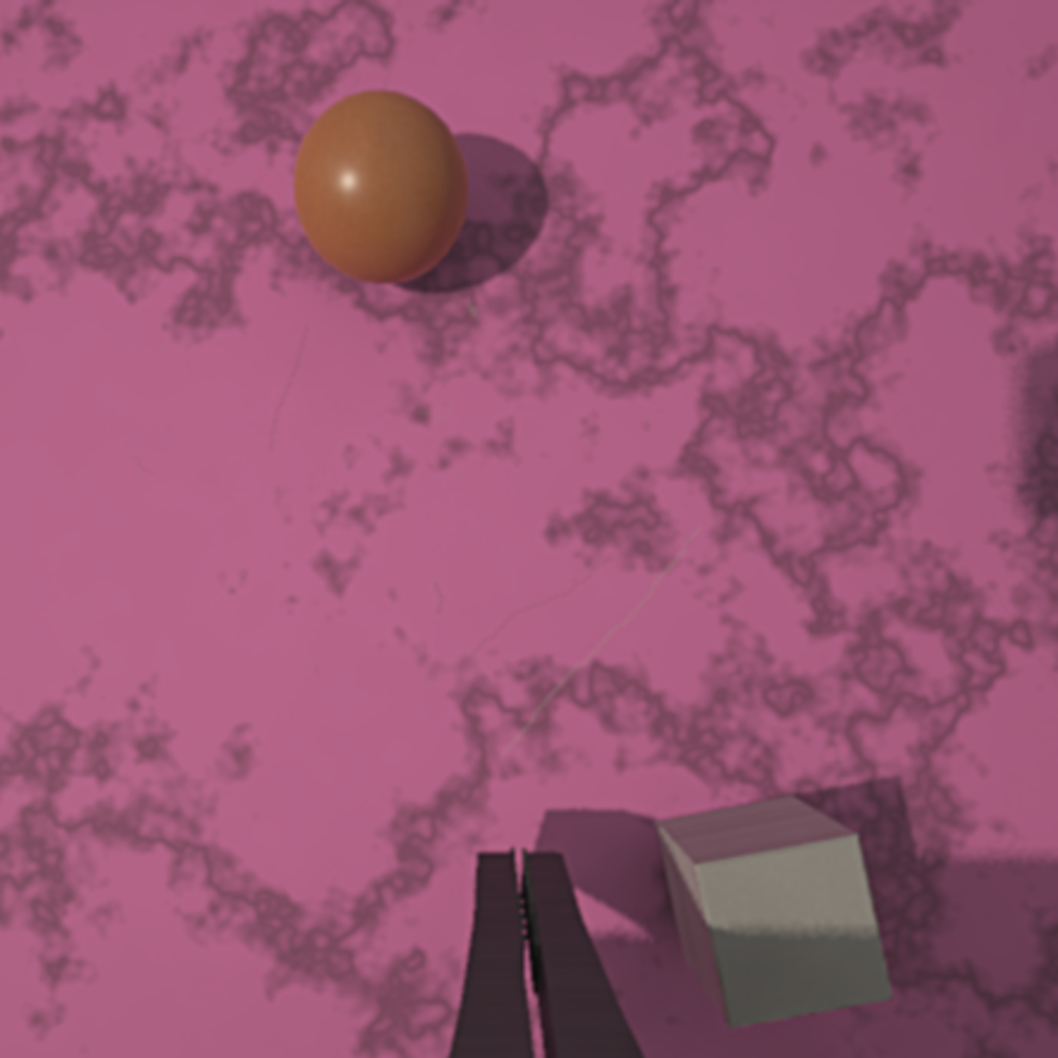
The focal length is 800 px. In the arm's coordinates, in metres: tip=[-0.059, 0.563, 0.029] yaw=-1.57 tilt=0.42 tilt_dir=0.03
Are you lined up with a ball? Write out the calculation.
Ball: at (380, 187)
Where the gripper would land: (511, 844)
Gap right in the picture ≈ -0.018 m
Gap up in the picture ≈ 0.092 m
Picture right, in the arm's axes = (cos(yaw), sin(yaw)) = (cos(-1.57), sin(-1.57)) = (0.001, -1.000)
Picture up, in the arm's axes = (-sin(yaw), cos(yaw)) = (1.000, 0.001)
Move = gap right × picture right + gap up × picture up = -0.018 × (0.001, -1.000) + 0.092 × (1.000, 0.001) = (0.092, 0.018) m
New position = tip + move = (-0.059, 0.563) + (0.092, 0.018) = (0.033, 0.581) m
Distance to move = √(0.092² + 0.018²) = 0.094 m
Lined up (within 0.02 m)? 0.094 ≥ 0.02, so no
